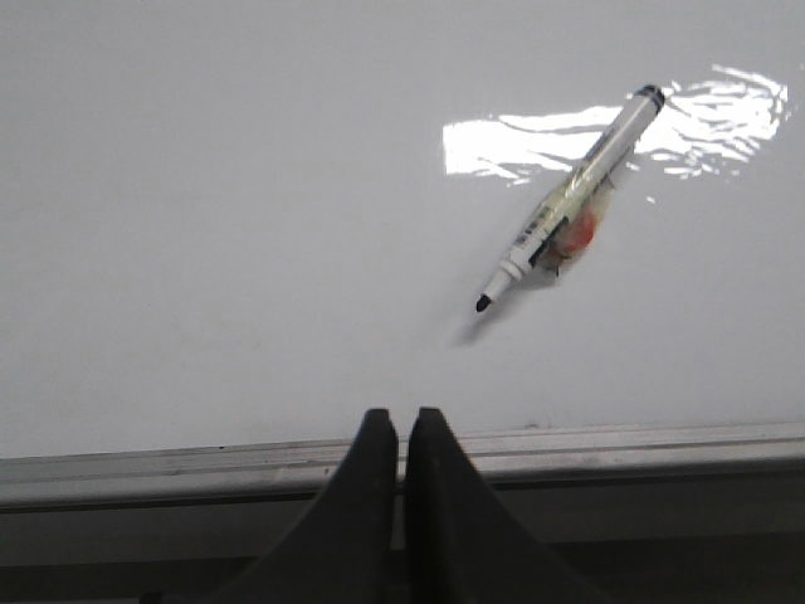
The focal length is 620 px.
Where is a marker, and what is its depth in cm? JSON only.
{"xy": [557, 210], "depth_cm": 28.2}
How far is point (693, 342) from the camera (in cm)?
28.9
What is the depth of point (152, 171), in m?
0.32
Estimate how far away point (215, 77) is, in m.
0.34
